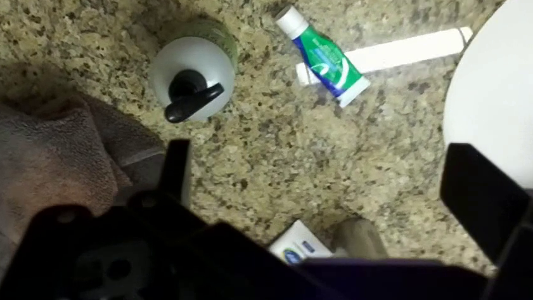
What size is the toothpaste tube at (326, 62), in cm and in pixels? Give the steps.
Real size ≈ 11.6 cm
Edge pixels: (282, 11), (356, 96)
Size in the image = √((356 - 282)² + (96 - 11)²) = 113 px
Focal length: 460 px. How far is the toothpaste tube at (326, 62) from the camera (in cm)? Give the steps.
Depth = focal length × real size / size in the image = 460 × 11.6 / 113 = 47.2 cm
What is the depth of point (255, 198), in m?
0.53
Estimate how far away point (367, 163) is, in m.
0.51
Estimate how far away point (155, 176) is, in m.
0.50
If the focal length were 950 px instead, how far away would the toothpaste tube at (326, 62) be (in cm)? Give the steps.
Depth = focal length × real size / size in the image = 950 × 11.6 / 113 = 97.5 cm
